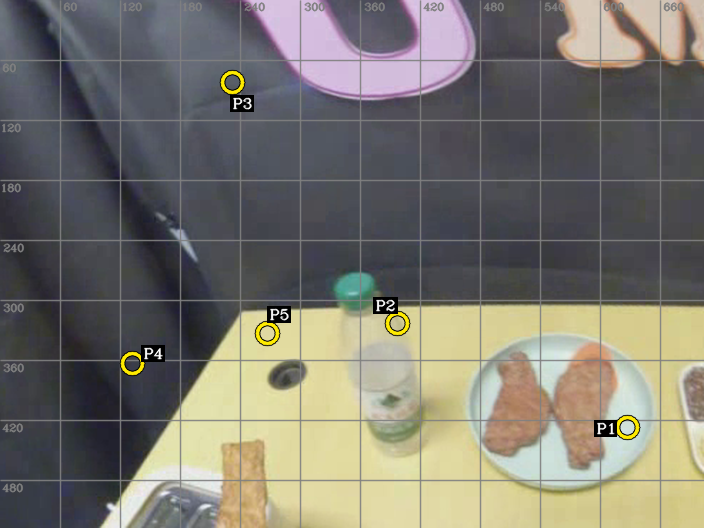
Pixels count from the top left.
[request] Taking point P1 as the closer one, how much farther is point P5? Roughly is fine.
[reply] 330 mm
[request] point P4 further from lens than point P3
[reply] Yes
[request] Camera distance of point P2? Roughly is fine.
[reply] 388 mm
